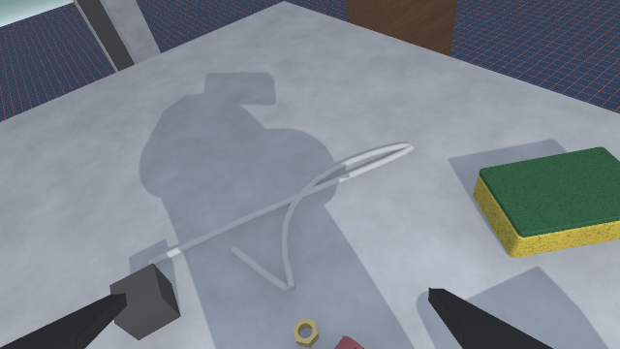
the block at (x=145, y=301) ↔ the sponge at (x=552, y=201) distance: 308 mm
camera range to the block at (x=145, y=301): 250 mm
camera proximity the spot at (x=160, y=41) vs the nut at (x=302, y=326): the nut at (x=302, y=326)
